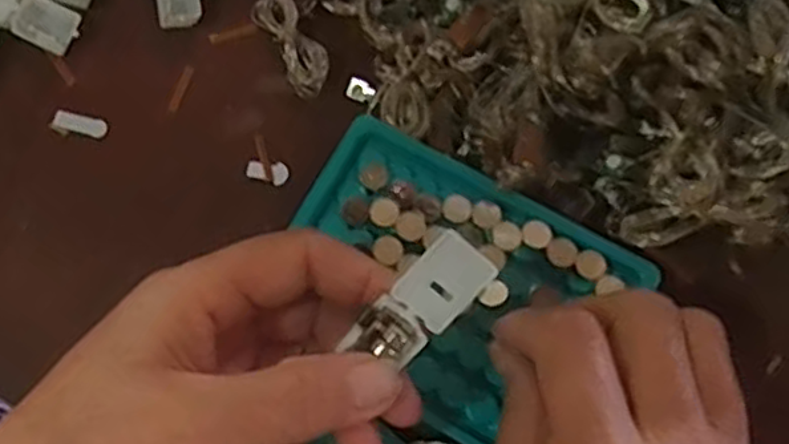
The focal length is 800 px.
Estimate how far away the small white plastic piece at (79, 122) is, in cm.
35.0
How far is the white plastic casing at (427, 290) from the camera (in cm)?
23.9
